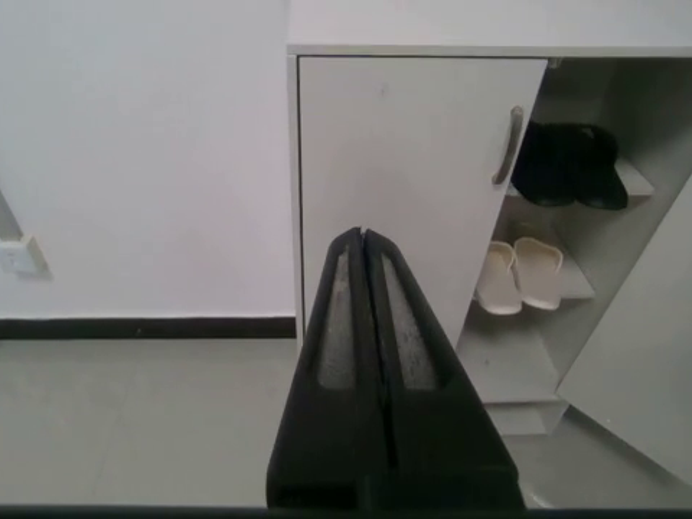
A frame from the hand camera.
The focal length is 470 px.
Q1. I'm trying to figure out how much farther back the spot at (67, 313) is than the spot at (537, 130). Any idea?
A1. 37.5 cm

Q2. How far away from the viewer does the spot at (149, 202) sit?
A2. 99.8 cm

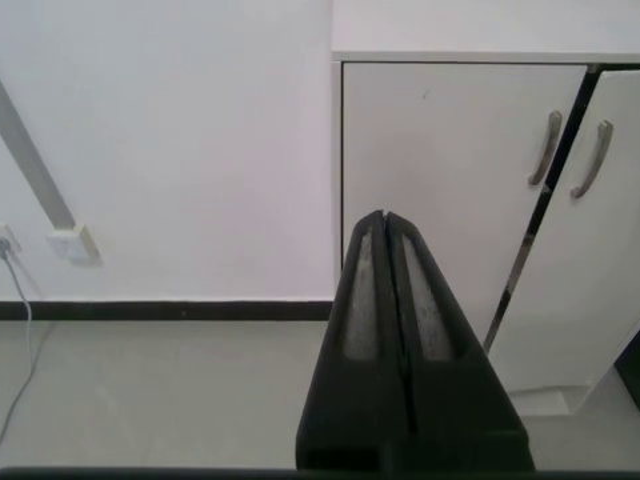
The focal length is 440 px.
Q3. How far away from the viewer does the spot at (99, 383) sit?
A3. 117.9 cm

